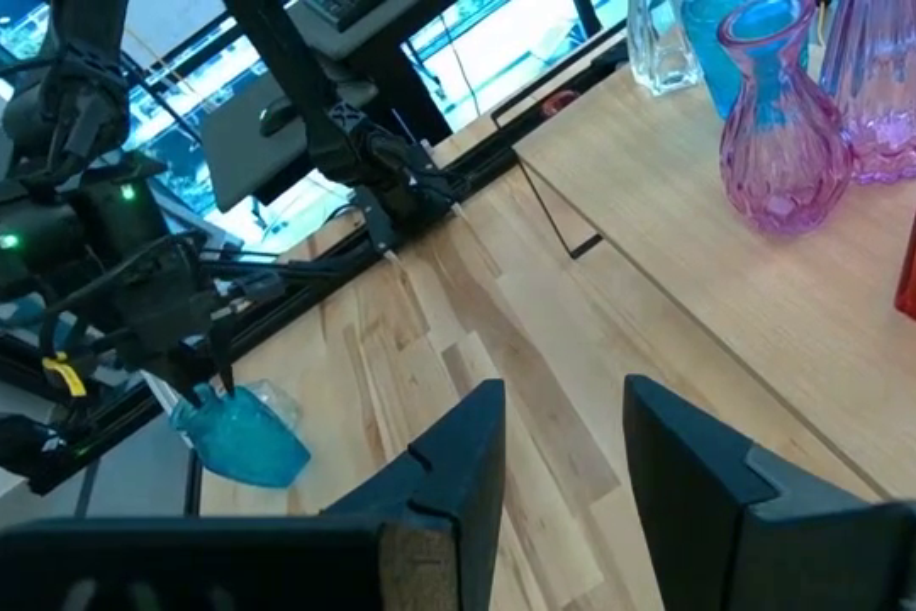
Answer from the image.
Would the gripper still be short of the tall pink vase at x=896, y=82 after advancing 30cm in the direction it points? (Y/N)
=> N
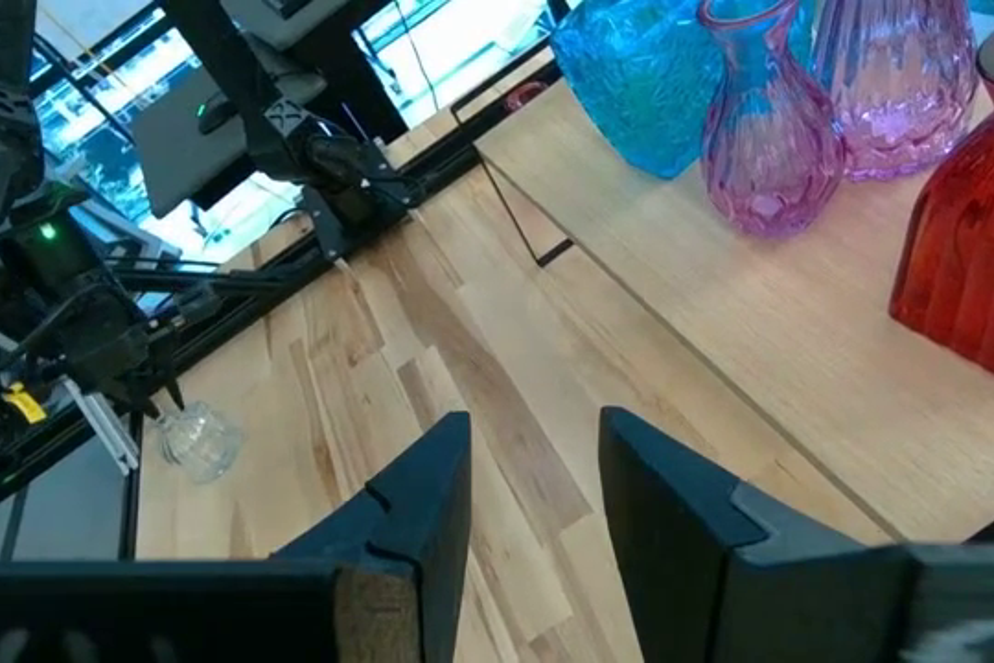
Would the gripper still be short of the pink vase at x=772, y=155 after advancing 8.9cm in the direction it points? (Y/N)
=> Y
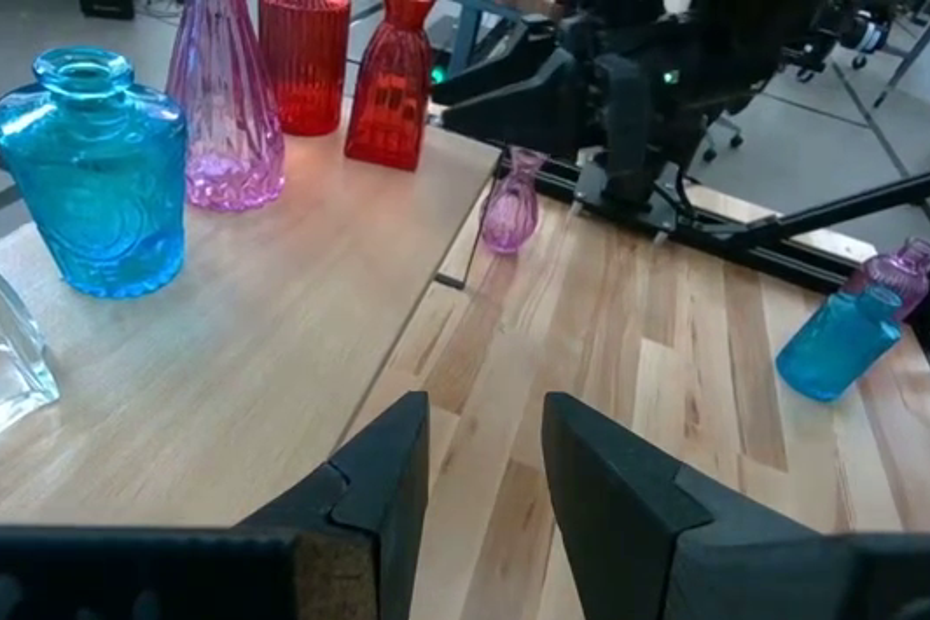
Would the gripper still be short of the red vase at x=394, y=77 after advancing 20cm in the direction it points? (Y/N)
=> Y
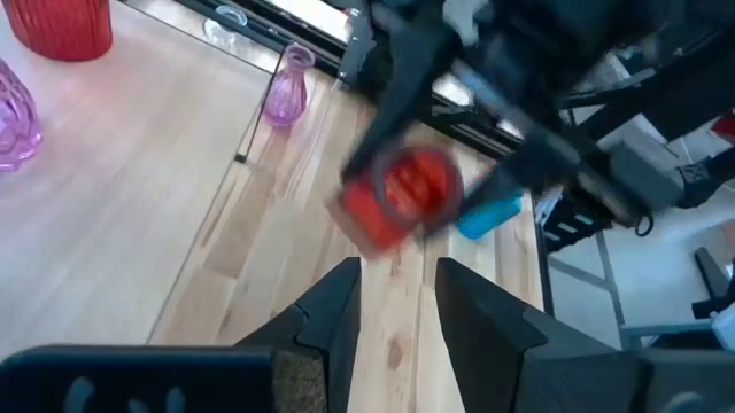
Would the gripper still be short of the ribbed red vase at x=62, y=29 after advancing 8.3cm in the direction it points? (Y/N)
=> Y
